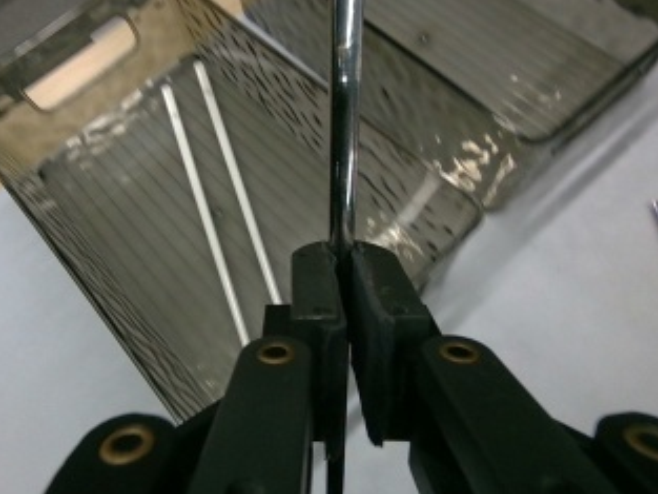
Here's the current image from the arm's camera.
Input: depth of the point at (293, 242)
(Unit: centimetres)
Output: Roughly 28.1 centimetres
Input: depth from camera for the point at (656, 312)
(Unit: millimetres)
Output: Roughly 254 millimetres
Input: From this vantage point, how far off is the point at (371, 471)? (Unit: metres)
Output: Roughly 0.231 metres
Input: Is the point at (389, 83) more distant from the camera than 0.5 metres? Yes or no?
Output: No
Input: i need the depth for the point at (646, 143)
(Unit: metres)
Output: Roughly 0.293 metres
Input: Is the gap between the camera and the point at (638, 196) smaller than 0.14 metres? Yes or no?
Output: No
